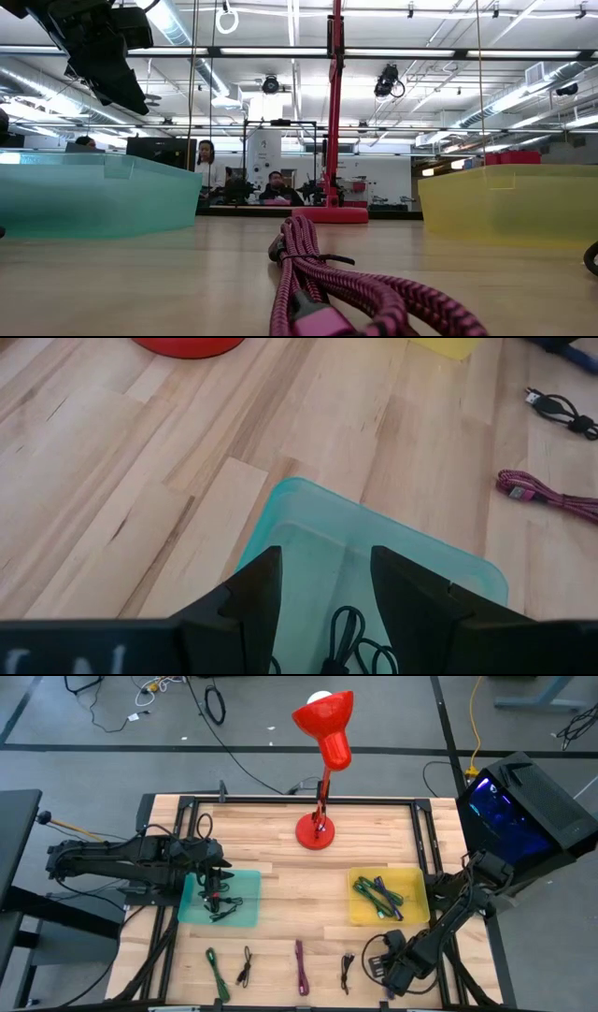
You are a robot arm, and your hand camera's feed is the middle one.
> Is the gripper's aim off the teal tray located at (x=411, y=543) by no more than 0.05 meters? Write 1 for yes and 0 for no.
0
> If the end effector travels 0.091 meters straight along where it's pointed, does it stop short of the teal tray located at (x=411, y=543)? Write 1 for yes and 0 for no.
1
